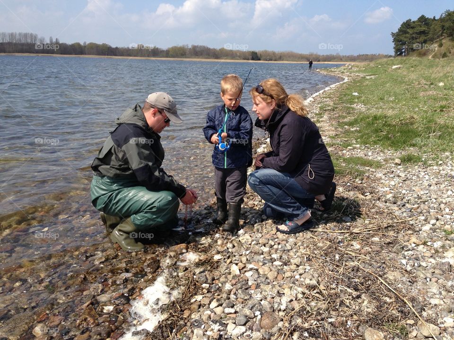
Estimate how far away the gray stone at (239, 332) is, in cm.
296.3
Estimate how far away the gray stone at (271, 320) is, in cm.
304.3
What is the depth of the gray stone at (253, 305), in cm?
323.2
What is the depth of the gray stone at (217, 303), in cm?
334.6
